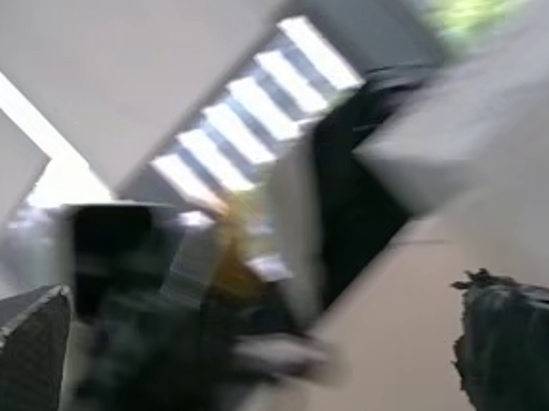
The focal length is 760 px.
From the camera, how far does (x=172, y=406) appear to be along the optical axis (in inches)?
8.50

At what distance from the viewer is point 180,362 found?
215 mm

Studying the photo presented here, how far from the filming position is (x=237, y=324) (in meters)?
0.23

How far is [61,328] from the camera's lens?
0.10m

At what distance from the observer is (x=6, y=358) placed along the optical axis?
73 millimetres

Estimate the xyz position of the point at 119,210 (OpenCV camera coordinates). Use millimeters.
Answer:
(-53, 2, 250)

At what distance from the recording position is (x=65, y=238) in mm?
240

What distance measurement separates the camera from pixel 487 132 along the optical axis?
0.22 m

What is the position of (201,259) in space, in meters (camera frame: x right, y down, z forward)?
(-0.024, 0.018, 0.242)

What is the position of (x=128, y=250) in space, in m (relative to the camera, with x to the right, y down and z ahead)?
(-0.049, 0.015, 0.247)

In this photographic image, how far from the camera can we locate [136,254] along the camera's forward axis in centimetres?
24.7

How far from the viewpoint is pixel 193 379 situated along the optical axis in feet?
0.71
